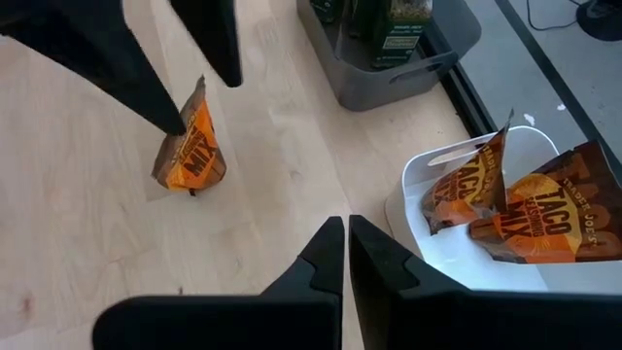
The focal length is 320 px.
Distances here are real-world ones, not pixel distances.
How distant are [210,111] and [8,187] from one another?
0.675 ft

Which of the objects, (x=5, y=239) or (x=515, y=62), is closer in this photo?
(x=5, y=239)

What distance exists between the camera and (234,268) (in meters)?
0.291

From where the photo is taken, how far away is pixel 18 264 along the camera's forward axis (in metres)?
0.281

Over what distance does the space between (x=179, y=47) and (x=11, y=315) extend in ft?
1.004

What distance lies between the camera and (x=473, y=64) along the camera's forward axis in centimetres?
142.5

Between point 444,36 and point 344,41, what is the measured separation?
0.113 m

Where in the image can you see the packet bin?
(428, 244)

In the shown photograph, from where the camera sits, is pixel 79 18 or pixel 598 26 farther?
pixel 598 26

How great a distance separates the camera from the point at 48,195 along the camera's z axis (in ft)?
0.991

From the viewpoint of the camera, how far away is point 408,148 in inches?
13.44

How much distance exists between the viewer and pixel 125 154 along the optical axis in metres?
0.320

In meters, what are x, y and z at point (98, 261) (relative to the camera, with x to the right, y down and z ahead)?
(-0.197, 0.077, 0.286)

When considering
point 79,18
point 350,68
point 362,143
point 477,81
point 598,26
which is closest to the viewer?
point 79,18

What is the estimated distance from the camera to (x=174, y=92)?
0.346 m

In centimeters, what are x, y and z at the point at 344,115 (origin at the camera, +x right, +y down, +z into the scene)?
(3.6, -6.9, 35.0)

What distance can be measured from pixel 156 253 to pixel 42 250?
0.341 ft

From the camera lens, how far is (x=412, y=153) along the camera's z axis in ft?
1.113
